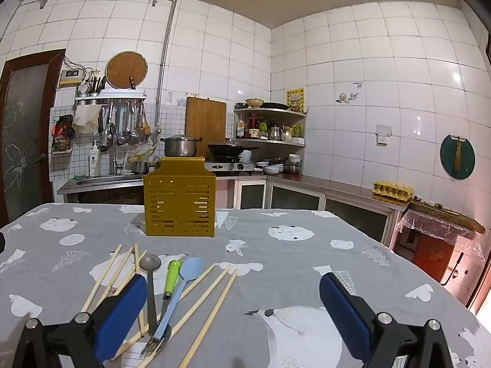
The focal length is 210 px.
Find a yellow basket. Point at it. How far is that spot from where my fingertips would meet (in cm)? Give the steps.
Where the fingertips would meet: pixel (234, 270), depth ≈ 12.9 cm
Yellow basket: pixel (177, 191), depth ≈ 42.0 cm
Forward = object depth - fingertip depth = 42.0 - 12.9 = 29.1 cm
Right of the fingertips ≈ -11.4 cm
Down from the fingertips ≈ -8.1 cm
Total distance = sqrt(forward^2 + right^2 + down^2) = sqrt(29.1^2 + (-11.4)^2 + (-8.1)^2) = 32.3 cm
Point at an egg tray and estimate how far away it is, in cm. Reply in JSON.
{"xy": [401, 193], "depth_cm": 107.8}
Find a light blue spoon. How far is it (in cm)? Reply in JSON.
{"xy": [191, 269], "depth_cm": 31.0}
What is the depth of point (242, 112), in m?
2.017
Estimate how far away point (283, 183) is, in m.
1.600
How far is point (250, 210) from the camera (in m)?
0.642
